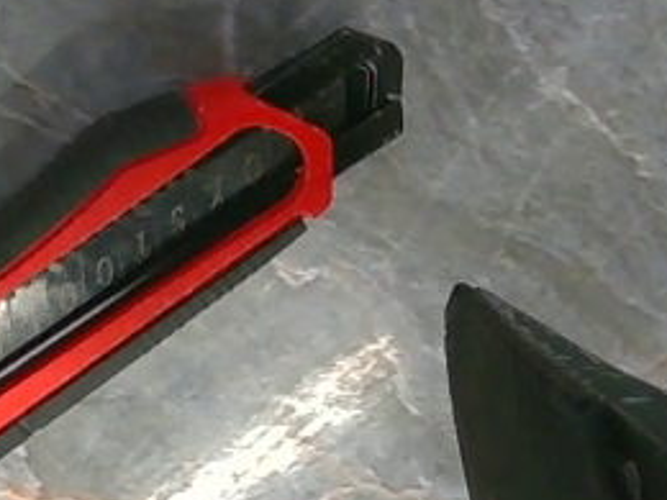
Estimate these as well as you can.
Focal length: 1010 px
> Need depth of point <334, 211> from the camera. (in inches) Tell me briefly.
7.0 in, roughly.
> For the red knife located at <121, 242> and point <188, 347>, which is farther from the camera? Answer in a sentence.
Point <188, 347> is the farther one.
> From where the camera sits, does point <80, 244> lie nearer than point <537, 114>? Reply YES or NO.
YES.
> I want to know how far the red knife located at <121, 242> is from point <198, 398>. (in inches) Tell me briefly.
Roughly 1.9 in.
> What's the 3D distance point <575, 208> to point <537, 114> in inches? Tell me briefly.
Looks like 0.9 in.
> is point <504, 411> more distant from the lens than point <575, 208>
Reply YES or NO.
NO.
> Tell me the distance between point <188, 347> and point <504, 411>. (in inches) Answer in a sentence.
It comes to 2.8 in.
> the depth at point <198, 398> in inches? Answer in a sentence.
I'd estimate 7.4 in.
